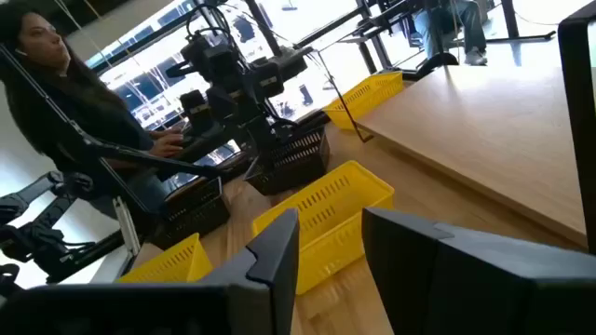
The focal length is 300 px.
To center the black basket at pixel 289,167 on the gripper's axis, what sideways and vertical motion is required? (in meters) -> 0.035 metres left; 0.127 metres down
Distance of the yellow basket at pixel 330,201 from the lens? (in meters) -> 0.406 metres
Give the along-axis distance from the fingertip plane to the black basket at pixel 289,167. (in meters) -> 0.399 metres
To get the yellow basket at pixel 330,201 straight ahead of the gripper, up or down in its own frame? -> down
